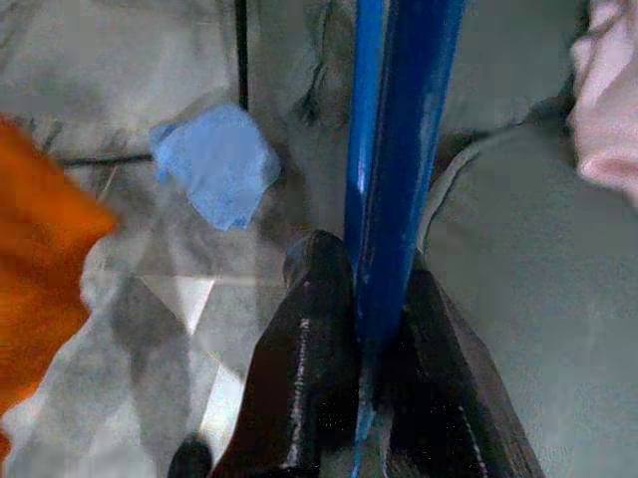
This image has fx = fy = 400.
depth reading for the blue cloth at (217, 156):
757 mm.
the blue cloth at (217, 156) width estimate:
211 mm.
